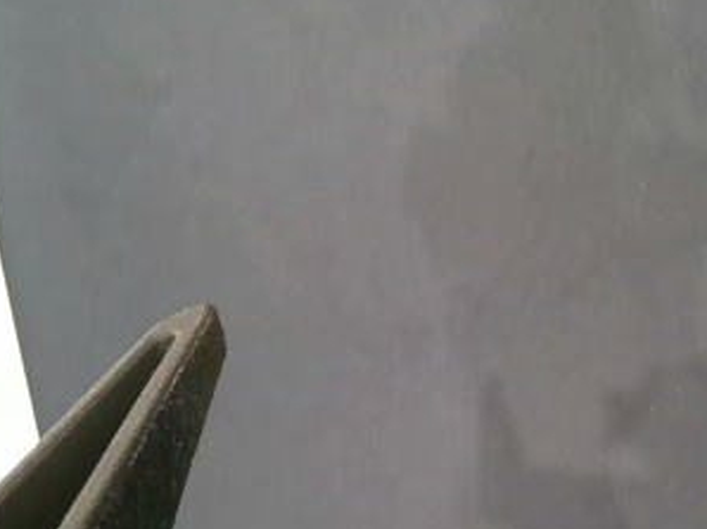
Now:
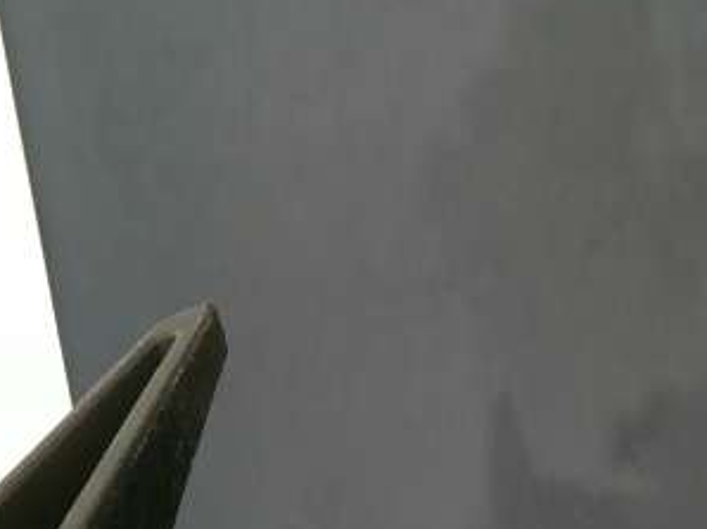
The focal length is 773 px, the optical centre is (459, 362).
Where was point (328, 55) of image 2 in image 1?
[295, 87]
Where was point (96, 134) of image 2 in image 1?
[57, 167]
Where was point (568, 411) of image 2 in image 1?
[546, 459]
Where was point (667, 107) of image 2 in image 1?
[646, 144]
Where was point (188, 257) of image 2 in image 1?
[155, 296]
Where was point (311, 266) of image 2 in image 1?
[281, 307]
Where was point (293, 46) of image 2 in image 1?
[258, 77]
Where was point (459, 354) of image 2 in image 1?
[434, 399]
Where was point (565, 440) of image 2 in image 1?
[544, 488]
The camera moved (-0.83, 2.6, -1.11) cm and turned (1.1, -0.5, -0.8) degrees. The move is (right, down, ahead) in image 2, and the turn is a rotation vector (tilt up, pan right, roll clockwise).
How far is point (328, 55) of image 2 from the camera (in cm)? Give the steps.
In image 1: (295, 87)
Lens distortion: small
Without the rotation = (295, 87) rotated by (-1.1, 0.5, 0.8) degrees = (307, 102)
Disparity in y = 102 - 55 = 47 px
Pixels from centre = 102 - 362 = -260 px
Depth = (focal length * move down - pixels from centre * move ahead) / disparity = (773 * 2.6 - (-260) * (-1.11)) / 47 = (2009.8 - 288.6) / 47 = 1721.2 / 47 = 36.6 cm
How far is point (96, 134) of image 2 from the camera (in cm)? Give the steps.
In image 1: (57, 167)
Lens distortion: small
Without the rotation = (57, 167) rotated by (-1.1, 0.5, 0.8) degrees = (70, 178)
Disparity in y = 178 - 134 = 44 px
Pixels from centre = 178 - 362 = -184 px
Depth = (focal length * move down - pixels from centre * move ahead) / disparity = (773 * 2.6 - (-184) * (-1.11)) / 44 = (2009.8 - 204.24) / 44 = 1805.56 / 44 = 41.0 cm
